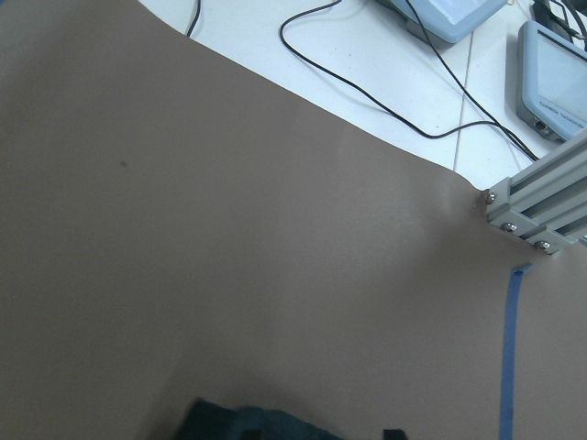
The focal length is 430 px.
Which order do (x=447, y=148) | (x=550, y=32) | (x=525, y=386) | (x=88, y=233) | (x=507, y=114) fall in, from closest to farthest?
(x=88, y=233)
(x=525, y=386)
(x=447, y=148)
(x=507, y=114)
(x=550, y=32)

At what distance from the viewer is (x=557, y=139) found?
594 mm

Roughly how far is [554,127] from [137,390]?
600 mm

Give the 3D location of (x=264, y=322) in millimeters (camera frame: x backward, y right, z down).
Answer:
(-237, -16, 55)

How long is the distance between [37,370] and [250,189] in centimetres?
14.8

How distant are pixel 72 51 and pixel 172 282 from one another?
0.539 ft

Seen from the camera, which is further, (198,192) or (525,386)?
(525,386)

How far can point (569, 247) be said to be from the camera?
35.4 centimetres

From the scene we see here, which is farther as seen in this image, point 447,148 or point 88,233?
point 447,148

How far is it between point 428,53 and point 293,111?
0.367 meters

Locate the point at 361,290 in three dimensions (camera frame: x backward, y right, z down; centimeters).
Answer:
(-26.8, 4.3, 4.2)

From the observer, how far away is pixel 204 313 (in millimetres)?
228

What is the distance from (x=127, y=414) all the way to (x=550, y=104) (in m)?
0.641

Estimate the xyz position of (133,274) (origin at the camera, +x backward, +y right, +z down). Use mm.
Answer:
(-223, -84, 27)

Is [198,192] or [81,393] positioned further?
[198,192]

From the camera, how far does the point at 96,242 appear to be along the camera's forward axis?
0.224m

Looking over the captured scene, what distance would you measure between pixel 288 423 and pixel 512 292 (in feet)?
0.646

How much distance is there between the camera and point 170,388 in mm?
207

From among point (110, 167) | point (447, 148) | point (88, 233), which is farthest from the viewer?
point (447, 148)

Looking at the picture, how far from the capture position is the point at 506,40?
26.81 inches

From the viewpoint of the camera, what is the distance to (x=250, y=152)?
0.931 feet

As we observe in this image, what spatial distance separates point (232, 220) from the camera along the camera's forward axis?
0.845ft

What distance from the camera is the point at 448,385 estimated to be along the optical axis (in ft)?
0.854
